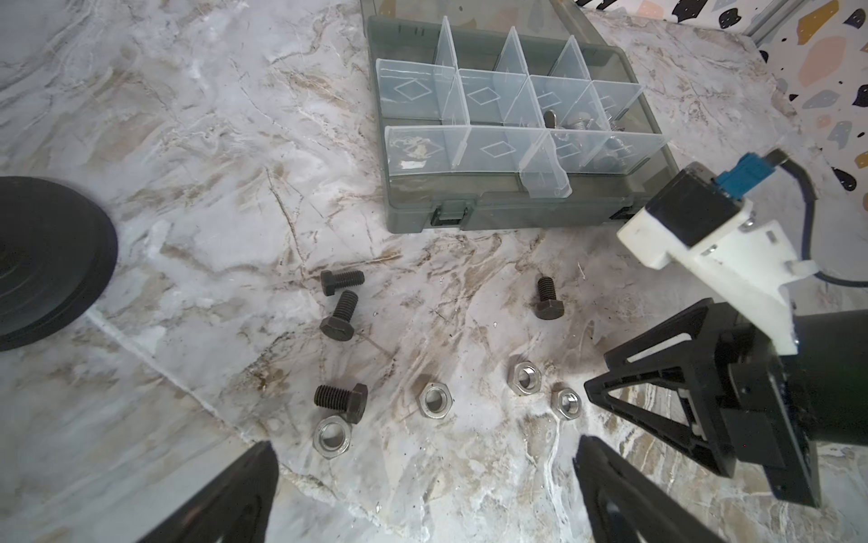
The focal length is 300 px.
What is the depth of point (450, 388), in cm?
24.0
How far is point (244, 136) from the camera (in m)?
0.27
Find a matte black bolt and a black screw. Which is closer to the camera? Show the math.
Matte black bolt: at (336, 398), depth ≈ 20.8 cm
Black screw: at (332, 281), depth ≈ 23.0 cm
Comparison: 20.8 < 23.0
Closer: matte black bolt
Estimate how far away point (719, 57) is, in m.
0.49
